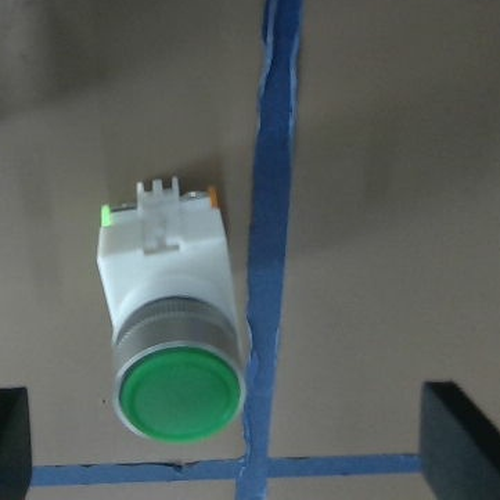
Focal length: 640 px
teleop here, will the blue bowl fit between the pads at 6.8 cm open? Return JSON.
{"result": null}
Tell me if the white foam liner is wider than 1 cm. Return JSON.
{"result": null}
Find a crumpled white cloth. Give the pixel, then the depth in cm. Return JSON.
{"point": null, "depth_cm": null}
